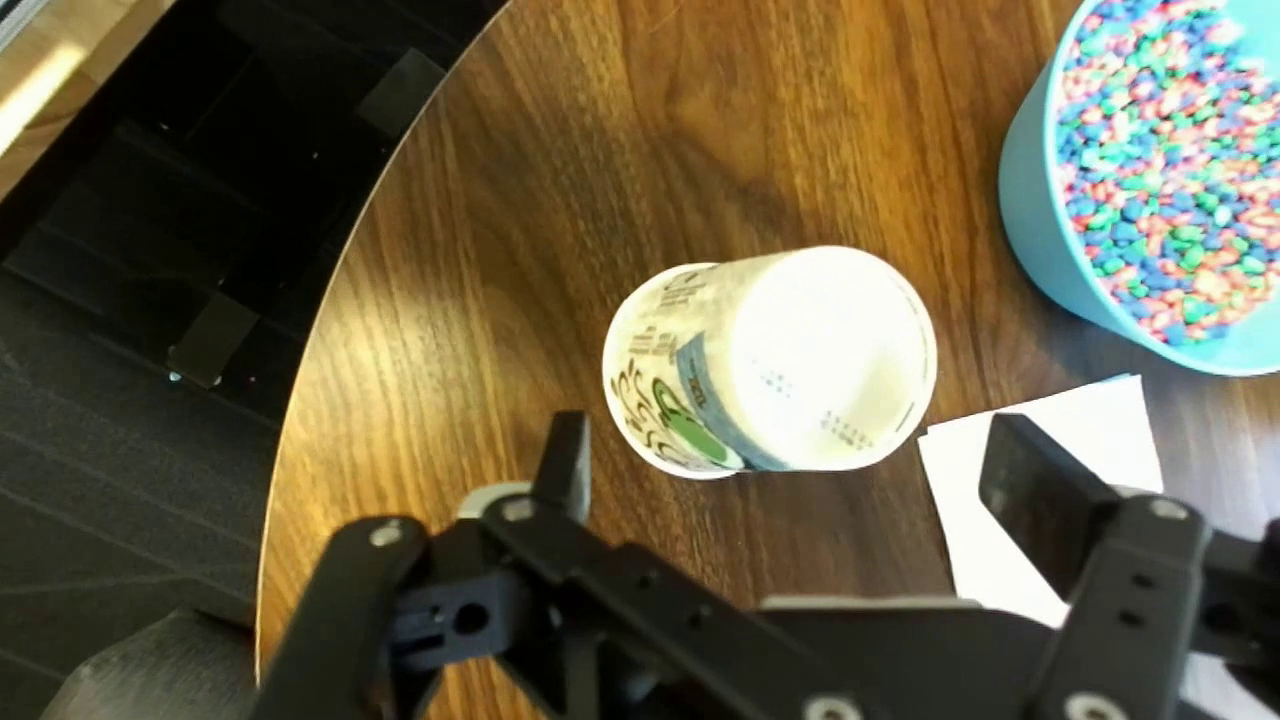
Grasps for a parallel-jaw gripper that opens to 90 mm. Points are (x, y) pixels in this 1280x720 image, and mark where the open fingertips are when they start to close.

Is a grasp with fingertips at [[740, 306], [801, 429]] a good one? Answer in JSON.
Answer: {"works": false, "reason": "too_narrow"}

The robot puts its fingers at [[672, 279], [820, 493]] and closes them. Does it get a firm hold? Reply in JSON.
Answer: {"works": true}

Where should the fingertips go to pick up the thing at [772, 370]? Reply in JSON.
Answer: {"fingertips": [[743, 231], [774, 499]]}

